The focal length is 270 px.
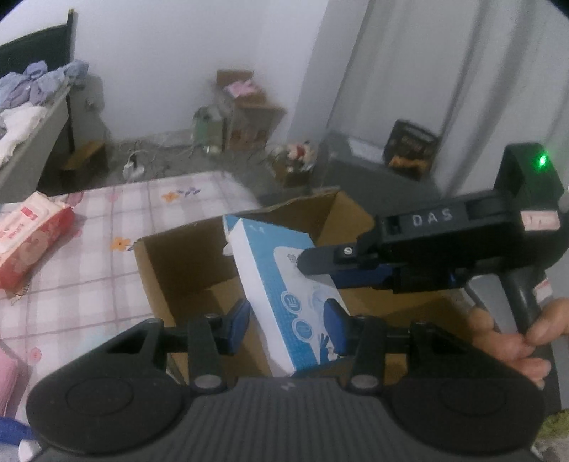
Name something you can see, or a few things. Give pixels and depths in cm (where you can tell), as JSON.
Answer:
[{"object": "red-and-white soft pack", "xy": [31, 239]}, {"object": "checked cloth", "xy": [89, 256], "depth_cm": 31.1}, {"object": "open cardboard box", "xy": [185, 263], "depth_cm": 28.0}, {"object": "blue-and-white box", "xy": [281, 284]}]

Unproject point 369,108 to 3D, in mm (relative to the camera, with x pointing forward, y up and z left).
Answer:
(1326, 768, -454)

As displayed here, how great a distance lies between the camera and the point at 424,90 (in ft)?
3.397

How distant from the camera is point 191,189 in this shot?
0.482 meters

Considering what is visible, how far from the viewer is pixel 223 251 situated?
1.002 ft

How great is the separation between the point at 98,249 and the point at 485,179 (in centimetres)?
129.6

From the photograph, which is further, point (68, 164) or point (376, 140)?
point (376, 140)

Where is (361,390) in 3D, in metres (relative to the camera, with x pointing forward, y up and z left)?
(0.057, -0.037, -0.018)

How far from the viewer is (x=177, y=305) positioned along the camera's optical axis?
0.995 ft

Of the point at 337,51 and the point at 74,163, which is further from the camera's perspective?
the point at 337,51

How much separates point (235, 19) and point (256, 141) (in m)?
0.901

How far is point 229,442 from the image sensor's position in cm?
4.0

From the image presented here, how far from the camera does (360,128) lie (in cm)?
141.7

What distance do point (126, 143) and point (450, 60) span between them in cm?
194.6

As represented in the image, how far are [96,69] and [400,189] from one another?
5.988ft

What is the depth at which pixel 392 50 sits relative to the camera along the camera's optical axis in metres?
1.077

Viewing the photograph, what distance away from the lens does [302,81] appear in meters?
1.274

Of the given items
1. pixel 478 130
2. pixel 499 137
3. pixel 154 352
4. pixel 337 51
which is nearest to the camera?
pixel 154 352
